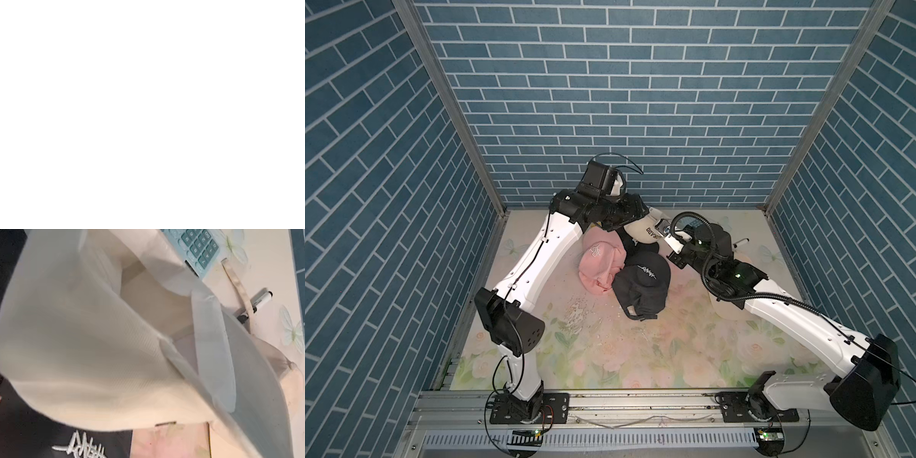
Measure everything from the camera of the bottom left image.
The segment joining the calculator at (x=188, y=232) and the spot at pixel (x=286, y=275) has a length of 296 millimetres.
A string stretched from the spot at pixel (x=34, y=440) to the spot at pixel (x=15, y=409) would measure 34 millimetres.
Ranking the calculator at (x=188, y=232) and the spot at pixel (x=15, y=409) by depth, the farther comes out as the calculator at (x=188, y=232).
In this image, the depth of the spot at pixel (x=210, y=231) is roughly 534 millimetres.
